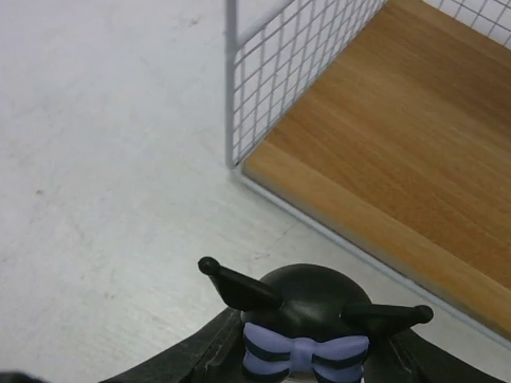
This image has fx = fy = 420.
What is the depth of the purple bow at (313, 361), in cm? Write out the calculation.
Physical size ~ 3.1 cm
Edge pixels: (245, 354), (362, 367)
Size in pixels = sqrt((362 - 245)**2 + (367 - 354)**2) = 118 px
Depth = focal length * physical size / size in pixels = 420 * 3.1 / 118 = 11.0 cm
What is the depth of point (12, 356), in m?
0.167
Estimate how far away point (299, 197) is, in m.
0.203
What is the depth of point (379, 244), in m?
0.199
